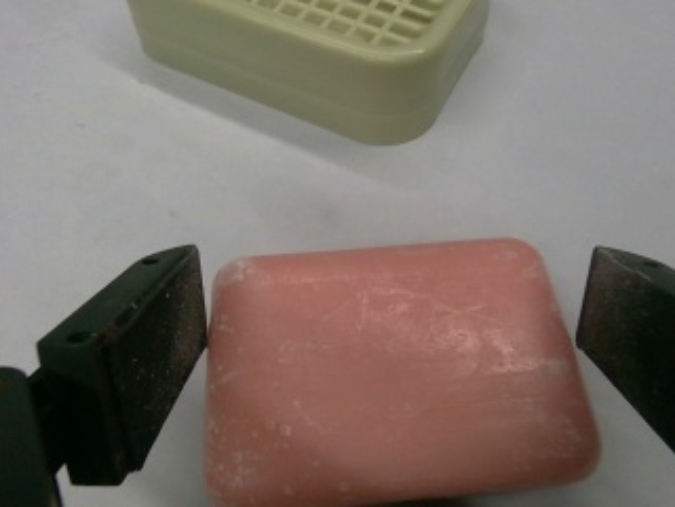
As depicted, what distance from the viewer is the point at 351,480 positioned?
0.084m

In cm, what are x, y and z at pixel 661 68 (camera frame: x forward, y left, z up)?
(17.0, -12.4, 7.1)

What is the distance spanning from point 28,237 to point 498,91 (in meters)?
0.164

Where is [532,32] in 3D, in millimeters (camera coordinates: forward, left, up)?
(181, -79, 89)

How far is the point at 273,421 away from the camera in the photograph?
8.9cm

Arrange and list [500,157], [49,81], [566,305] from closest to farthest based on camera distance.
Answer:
[566,305] → [500,157] → [49,81]

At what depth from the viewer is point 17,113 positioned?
167 millimetres

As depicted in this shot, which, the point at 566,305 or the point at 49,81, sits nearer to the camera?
the point at 566,305

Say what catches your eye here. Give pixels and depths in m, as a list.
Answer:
- pale green soap dish (330,53): 0.134 m

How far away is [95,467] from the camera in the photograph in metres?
0.067

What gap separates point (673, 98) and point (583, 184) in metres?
0.058

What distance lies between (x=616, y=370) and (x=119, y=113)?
170 millimetres

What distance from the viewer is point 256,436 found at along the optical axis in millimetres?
88

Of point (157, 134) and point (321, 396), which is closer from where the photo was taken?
point (321, 396)

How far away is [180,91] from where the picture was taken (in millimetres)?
170

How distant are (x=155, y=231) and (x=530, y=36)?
16.0 centimetres

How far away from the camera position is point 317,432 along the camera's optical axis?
0.287ft

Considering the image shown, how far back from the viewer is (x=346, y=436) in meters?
0.087
